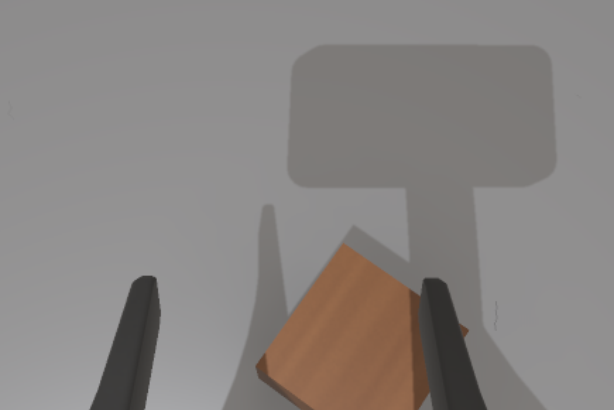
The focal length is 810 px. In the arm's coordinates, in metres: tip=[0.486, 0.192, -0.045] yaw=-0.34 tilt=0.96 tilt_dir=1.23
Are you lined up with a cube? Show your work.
Cube: pixel (353, 355)
Going straight down, the gripper lands at: (285, 347)
Error right in the picture ≈ 0.012 m
Error up in the picture ≈ -0.002 m
Picture right, in the arm's axes = (cos(yaw), sin(yaw)) = (cos(-0.34), sin(-0.34)) = (0.943, -0.333)
Picture up, in the arm's axes = (-sin(yaw), cos(yaw)) = (0.333, 0.943)
Move = error right * picture right + error up * picture up = 0.012 * (0.943, -0.333) + (-0.002) * (0.333, 0.943) = (0.011, -0.006) m
New position = tip + move = (0.486, 0.192) + (0.011, -0.006) = (0.497, 0.186) m
Length of the move = sqrt(0.011^2 + (-0.006)^2) = 0.013 m
Lined up (within 0.02 m)? 0.013 < 0.02, so yes
